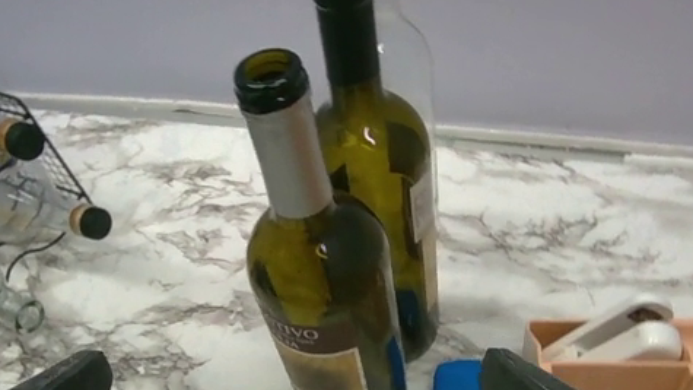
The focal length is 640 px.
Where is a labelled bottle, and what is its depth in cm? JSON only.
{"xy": [317, 249], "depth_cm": 29.2}
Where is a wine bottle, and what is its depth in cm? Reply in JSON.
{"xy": [372, 129], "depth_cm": 33.3}
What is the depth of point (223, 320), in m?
0.540
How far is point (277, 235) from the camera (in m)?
0.297
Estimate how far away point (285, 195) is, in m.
0.274
